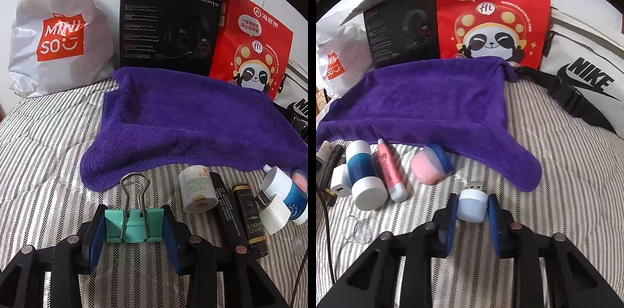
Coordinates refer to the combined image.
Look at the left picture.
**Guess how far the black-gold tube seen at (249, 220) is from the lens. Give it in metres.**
0.117

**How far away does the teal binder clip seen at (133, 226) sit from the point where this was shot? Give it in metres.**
0.100

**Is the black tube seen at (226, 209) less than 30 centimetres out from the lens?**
yes

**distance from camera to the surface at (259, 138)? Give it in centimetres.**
22.0

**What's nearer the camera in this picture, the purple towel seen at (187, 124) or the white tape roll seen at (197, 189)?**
white tape roll

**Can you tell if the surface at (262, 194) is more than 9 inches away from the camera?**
no

